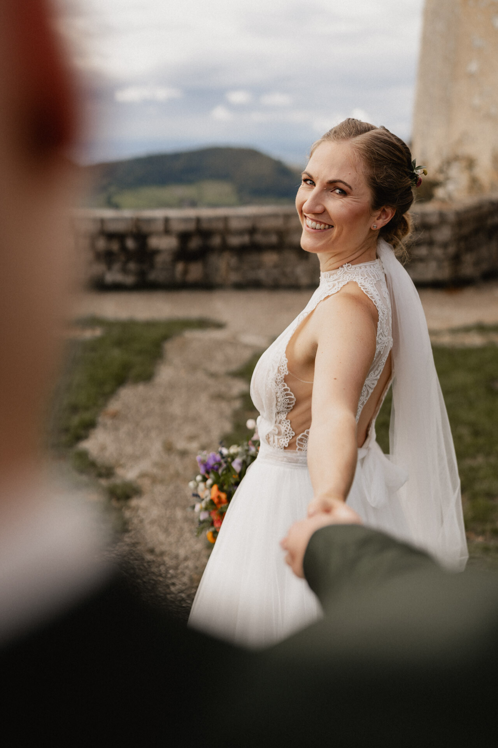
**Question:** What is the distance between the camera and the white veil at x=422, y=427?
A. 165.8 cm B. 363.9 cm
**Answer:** A

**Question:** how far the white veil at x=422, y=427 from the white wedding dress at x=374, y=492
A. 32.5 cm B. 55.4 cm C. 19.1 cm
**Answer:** C

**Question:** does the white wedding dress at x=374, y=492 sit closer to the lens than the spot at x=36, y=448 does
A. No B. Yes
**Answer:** A

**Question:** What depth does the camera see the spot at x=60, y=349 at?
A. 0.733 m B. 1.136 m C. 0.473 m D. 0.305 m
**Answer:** A

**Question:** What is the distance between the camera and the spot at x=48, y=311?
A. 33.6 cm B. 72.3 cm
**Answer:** B

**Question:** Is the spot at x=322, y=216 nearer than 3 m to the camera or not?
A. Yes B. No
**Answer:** A

